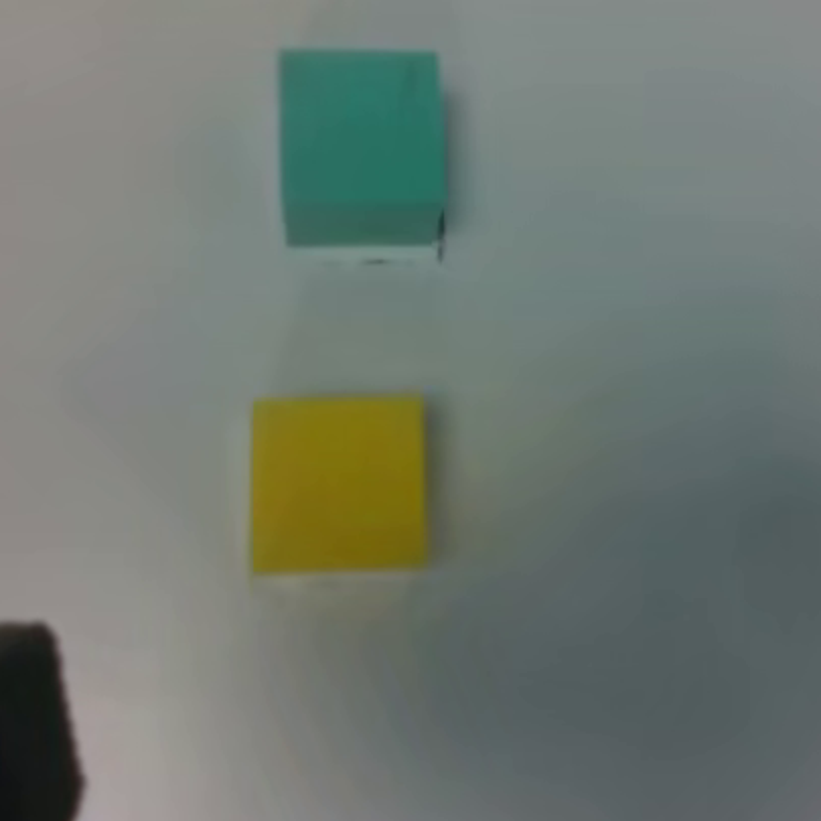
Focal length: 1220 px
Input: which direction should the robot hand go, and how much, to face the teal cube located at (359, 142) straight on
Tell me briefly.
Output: Just 0.041 m to the left and 0.009 m up.
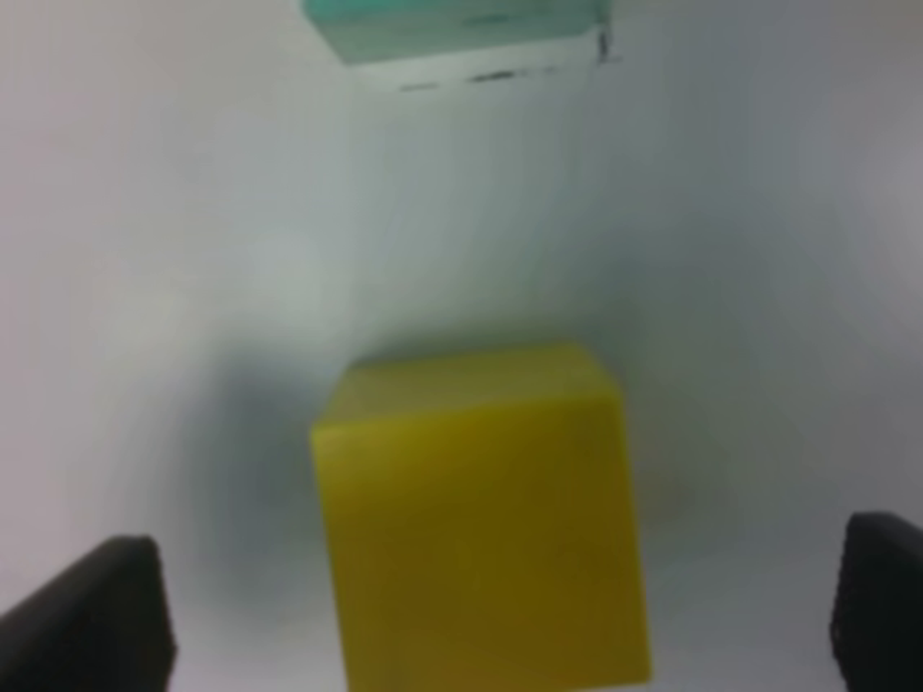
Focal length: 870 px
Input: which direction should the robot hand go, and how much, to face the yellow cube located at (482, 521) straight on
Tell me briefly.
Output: Just 0.001 m to the left and 0.010 m up.
